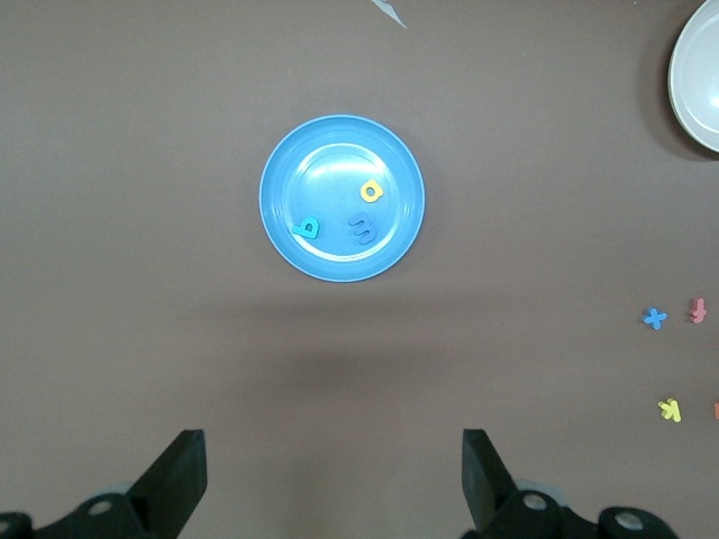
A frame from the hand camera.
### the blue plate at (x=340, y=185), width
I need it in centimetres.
19.7 cm.

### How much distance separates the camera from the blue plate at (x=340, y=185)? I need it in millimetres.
537 mm.

